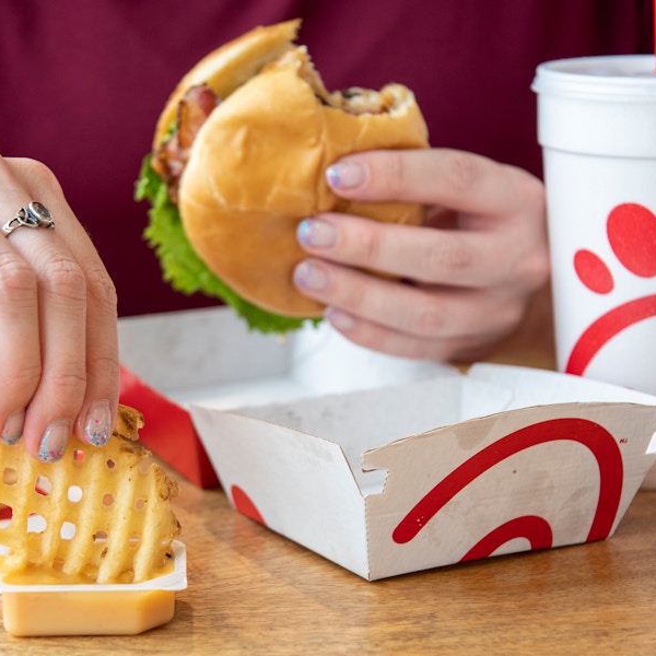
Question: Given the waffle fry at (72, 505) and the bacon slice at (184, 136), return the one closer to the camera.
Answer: The waffle fry

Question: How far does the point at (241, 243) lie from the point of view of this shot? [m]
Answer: 0.581 m

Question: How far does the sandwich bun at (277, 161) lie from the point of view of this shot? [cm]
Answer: 56.4 cm

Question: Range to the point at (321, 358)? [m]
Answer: 0.675 m

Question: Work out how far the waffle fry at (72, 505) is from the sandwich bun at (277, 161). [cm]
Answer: 17.0 cm

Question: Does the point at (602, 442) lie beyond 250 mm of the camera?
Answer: Yep

